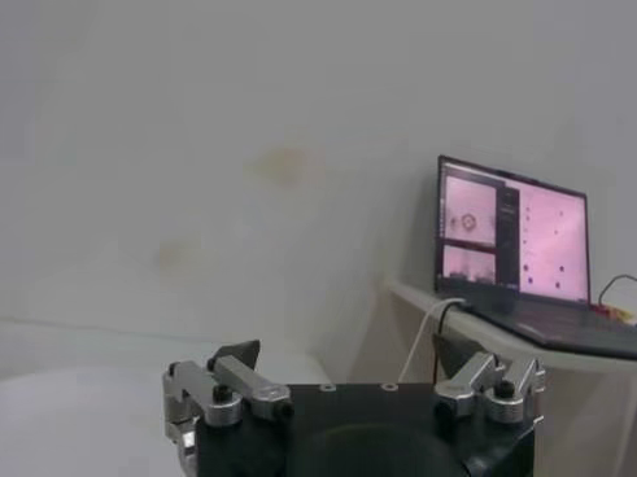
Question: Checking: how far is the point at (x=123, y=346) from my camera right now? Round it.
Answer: Approx. 0.64 m

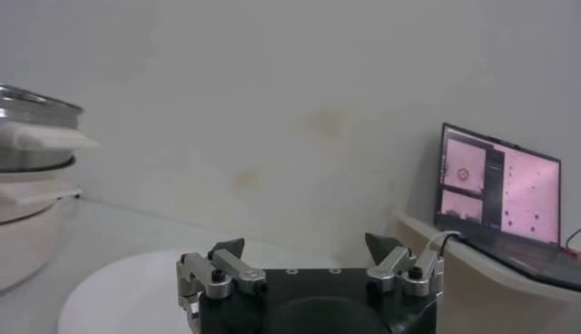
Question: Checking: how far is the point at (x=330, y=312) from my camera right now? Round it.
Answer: Approx. 0.13 m

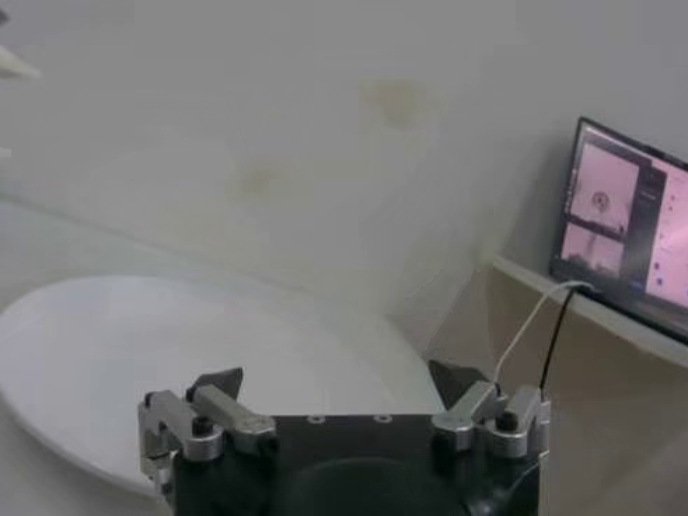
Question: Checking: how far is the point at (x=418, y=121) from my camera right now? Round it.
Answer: Approx. 0.72 m

